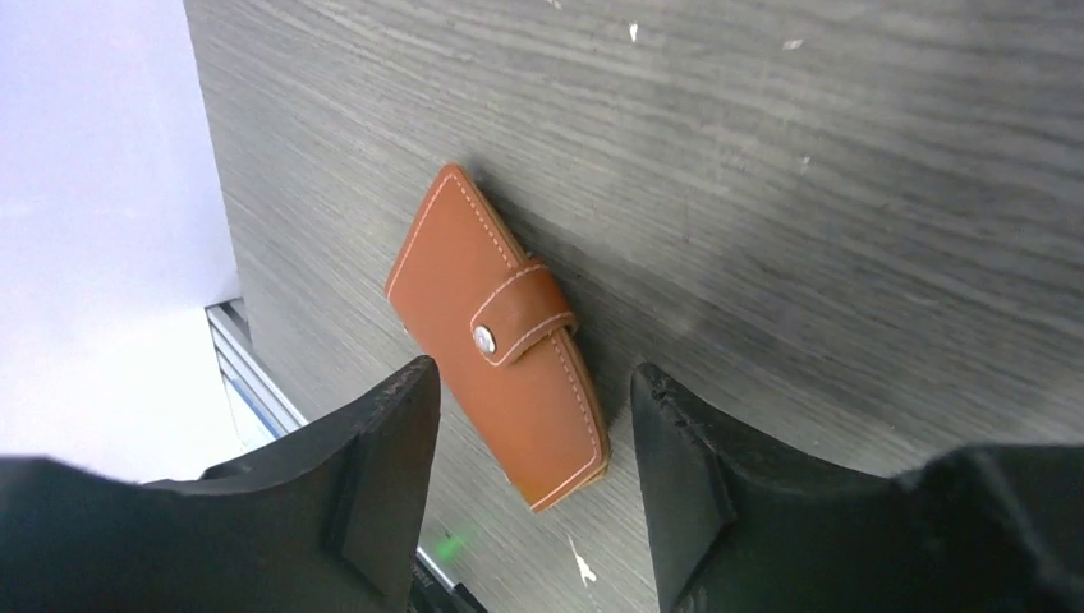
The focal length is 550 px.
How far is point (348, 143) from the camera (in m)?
0.23
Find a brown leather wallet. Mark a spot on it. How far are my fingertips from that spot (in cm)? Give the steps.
Where the fingertips would meet: pixel (532, 376), depth: about 14.9 cm
Brown leather wallet: pixel (476, 296), depth: about 17.7 cm
Forward = object depth - fingertip depth = 17.7 - 14.9 = 2.8 cm
Right of the fingertips: about -1.9 cm
Down from the fingertips: about -2.2 cm
Total distance = sqrt(forward^2 + right^2 + down^2) = sqrt(2.8^2 + (-1.9)^2 + (-2.2)^2) = 4.0 cm
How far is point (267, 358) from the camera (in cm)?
41.5
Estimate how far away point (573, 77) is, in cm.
14.2
